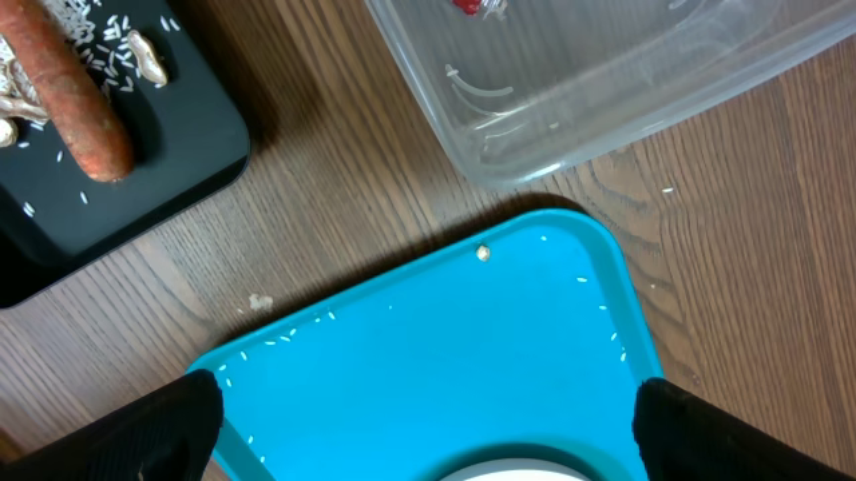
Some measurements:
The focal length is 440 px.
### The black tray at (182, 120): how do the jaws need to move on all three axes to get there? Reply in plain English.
Roughly 13.7 centimeters to the left, 2.7 centimeters up and 17.3 centimeters forward.

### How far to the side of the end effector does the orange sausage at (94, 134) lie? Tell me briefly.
17.0 centimeters to the left.

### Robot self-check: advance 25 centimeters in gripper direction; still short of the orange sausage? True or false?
false

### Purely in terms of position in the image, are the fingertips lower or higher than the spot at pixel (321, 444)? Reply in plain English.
The fingertips are higher in the image.

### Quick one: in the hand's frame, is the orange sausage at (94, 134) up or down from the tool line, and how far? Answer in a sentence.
The up/down move of the end effector in its own frame that lines it up with the orange sausage at (94, 134) is 2.6 centimeters up.

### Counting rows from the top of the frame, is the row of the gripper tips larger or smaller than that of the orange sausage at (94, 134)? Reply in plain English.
The row number is larger for the gripper tips.

